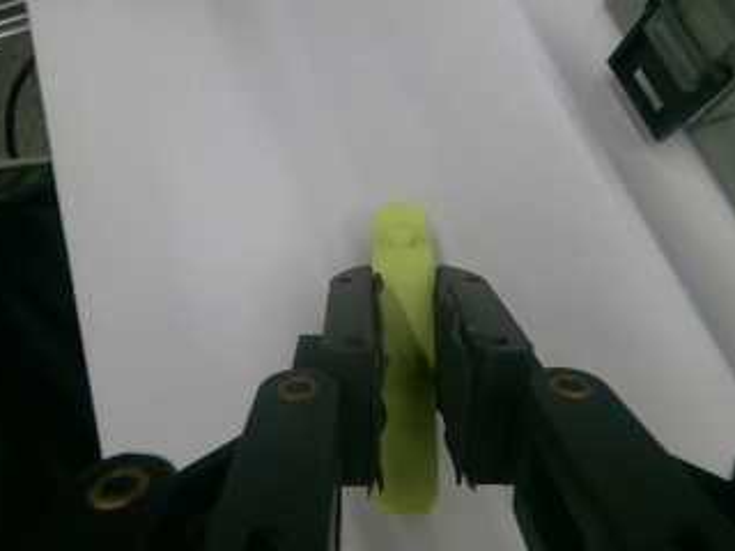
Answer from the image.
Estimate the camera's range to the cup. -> cup not visible
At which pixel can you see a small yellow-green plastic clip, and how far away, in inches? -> 403,244, 3.9 in
